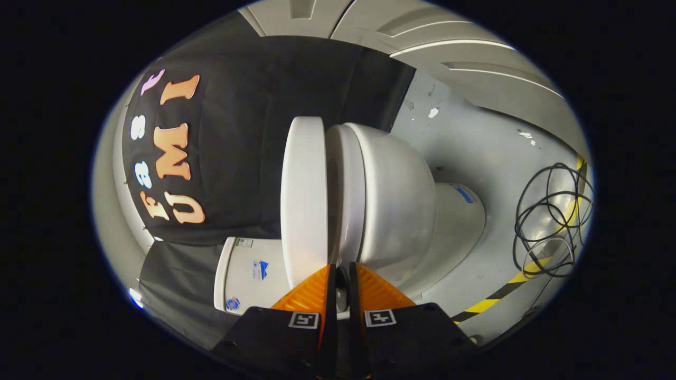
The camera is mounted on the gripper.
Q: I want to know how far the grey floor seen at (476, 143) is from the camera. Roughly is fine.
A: 44 centimeters
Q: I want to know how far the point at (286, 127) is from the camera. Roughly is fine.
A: 89 centimeters
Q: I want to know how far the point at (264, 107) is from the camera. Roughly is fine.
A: 77 centimeters
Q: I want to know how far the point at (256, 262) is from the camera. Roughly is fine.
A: 51 centimeters
